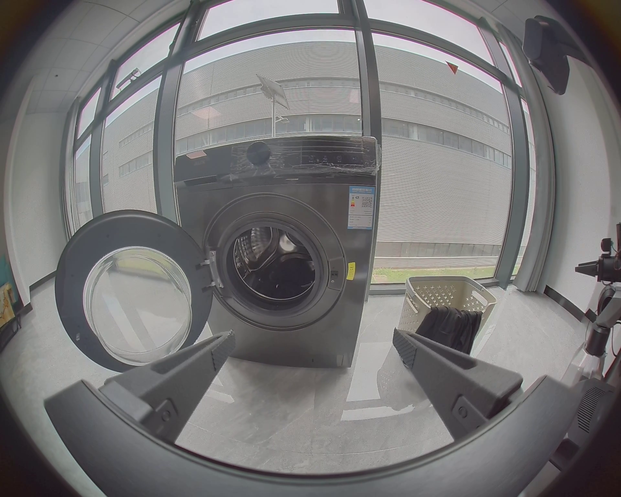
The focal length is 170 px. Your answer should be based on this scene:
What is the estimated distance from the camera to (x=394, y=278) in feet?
3.853

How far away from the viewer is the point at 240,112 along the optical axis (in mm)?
895

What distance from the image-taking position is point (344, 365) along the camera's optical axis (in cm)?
61.0

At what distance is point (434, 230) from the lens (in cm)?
103.8

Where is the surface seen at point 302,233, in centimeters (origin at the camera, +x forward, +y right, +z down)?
(45.2, -1.8, -4.1)

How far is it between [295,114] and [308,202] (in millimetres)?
868

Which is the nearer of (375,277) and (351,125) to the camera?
(351,125)

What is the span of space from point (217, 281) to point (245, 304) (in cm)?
12.4

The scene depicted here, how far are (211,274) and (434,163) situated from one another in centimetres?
139.2

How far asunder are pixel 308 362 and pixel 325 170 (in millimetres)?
694

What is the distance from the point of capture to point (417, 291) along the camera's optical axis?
696mm

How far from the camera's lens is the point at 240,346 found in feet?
2.006

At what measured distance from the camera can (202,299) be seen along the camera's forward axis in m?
0.461

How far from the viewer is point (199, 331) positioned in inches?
17.79

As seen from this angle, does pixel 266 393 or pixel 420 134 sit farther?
pixel 420 134

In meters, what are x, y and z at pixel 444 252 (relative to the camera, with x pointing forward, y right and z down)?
(1.086, 1.048, 0.030)

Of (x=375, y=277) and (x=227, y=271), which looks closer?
(x=227, y=271)

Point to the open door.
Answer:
(137, 304)
